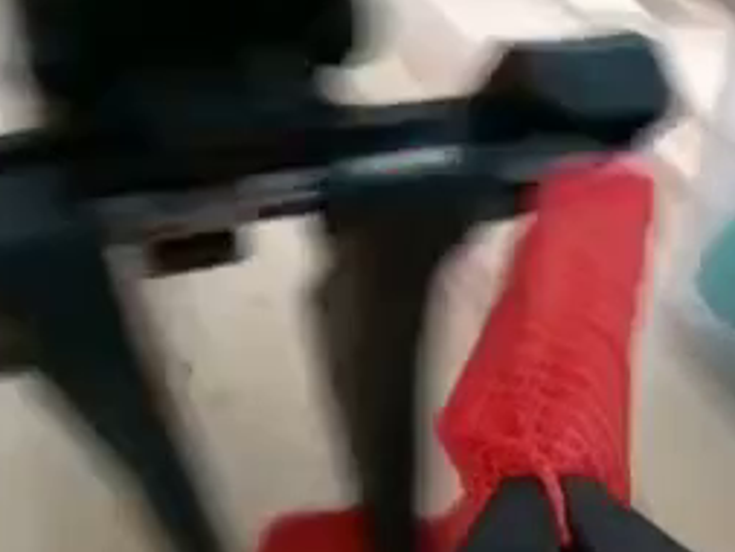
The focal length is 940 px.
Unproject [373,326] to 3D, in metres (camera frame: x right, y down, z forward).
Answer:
(0.001, 0.009, 0.165)

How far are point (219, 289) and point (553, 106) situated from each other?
14.4cm

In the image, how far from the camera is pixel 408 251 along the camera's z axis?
168 mm

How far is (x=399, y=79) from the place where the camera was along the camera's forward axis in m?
0.408

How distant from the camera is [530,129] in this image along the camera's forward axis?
0.170 m

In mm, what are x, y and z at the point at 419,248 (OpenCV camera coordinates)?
(10, -5, 168)

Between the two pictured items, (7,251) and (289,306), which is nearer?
(7,251)

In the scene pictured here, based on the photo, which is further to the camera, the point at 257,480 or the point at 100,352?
the point at 257,480

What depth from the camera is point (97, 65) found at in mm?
156

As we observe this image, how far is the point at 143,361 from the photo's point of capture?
0.483ft

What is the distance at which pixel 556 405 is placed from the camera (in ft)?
0.380

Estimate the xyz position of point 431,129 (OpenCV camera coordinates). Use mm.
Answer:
(12, -26, 172)

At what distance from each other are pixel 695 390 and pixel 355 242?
150 mm

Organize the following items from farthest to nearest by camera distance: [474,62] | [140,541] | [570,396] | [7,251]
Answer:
[474,62]
[140,541]
[7,251]
[570,396]

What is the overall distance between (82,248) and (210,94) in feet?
0.120

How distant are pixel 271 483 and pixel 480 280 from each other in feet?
0.344

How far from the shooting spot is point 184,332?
0.870ft

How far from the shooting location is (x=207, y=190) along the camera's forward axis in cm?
16.2

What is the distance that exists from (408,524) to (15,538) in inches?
3.73

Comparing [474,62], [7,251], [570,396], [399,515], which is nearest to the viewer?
[570,396]

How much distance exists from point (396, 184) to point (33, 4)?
0.061 m

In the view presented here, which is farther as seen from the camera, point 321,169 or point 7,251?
point 321,169

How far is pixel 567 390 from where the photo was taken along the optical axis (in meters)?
0.118
